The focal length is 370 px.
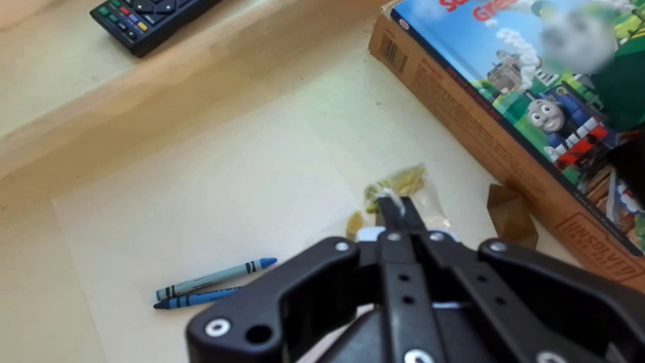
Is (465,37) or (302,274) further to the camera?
(465,37)

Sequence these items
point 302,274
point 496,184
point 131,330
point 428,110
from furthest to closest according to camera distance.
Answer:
point 428,110 > point 496,184 > point 131,330 > point 302,274

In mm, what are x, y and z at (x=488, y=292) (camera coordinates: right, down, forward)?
(41, 27, 92)

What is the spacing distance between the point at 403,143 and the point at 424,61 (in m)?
0.071

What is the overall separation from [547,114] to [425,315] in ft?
0.836

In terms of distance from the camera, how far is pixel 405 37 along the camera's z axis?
1.022ft

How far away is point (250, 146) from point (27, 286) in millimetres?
198

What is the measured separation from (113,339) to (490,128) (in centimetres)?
32.5

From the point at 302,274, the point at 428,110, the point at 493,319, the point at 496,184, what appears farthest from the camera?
the point at 428,110

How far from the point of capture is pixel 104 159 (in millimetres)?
316

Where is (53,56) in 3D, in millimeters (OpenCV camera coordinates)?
(-193, -90, 263)

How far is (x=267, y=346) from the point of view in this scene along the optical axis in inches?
3.40

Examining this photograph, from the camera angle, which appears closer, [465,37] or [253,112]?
[465,37]

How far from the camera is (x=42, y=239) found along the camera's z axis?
29.0cm

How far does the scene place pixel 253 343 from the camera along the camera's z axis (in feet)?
0.287

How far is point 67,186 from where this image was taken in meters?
0.306

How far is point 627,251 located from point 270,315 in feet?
0.899

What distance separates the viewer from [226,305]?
9.3cm

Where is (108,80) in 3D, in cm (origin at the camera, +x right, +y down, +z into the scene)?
(-15.2, -7.1, 25.9)

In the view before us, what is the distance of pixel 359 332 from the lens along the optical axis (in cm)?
8.7

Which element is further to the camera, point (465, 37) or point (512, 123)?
point (465, 37)

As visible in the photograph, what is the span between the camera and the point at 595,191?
257 millimetres

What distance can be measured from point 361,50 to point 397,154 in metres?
0.116
